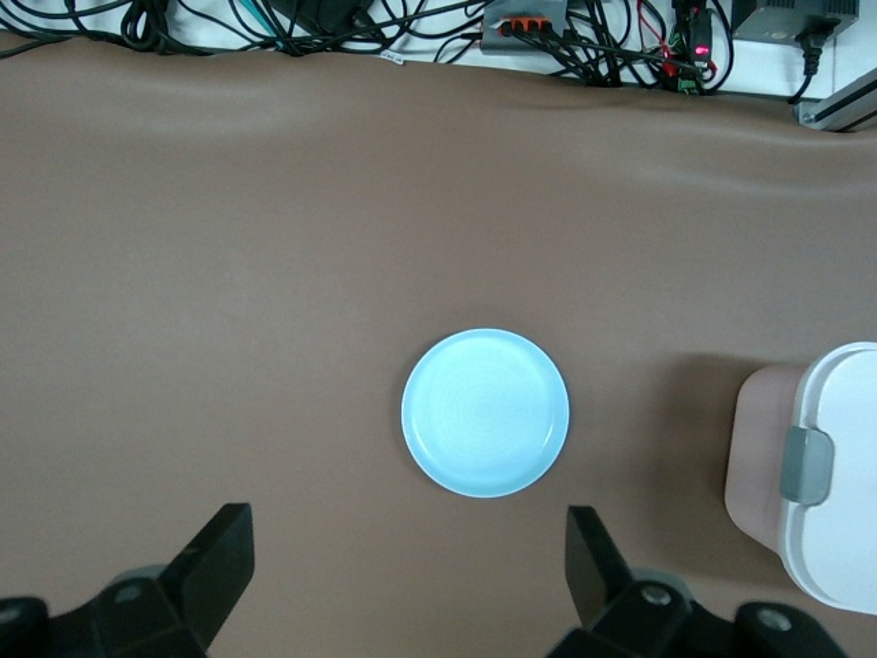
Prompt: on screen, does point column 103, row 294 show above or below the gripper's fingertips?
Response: In the picture, point column 103, row 294 is above the gripper's fingertips.

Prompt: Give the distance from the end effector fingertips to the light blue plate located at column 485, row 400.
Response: Estimated at 44.1 cm.

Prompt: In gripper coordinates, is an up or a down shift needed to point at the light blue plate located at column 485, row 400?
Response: The gripper should go down.

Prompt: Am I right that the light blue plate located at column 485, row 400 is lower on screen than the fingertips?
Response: No.

